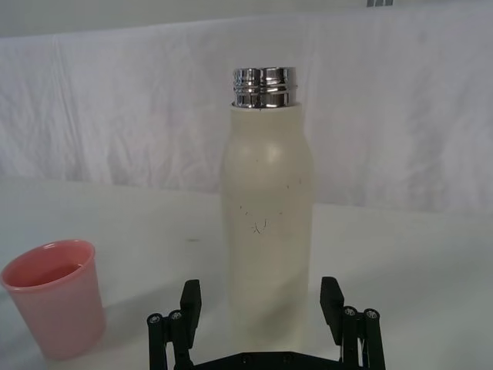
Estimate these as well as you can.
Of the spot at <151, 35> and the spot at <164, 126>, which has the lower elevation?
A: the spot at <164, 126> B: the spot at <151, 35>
A: the spot at <164, 126>
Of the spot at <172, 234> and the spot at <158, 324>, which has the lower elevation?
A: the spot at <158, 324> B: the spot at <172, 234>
B: the spot at <172, 234>
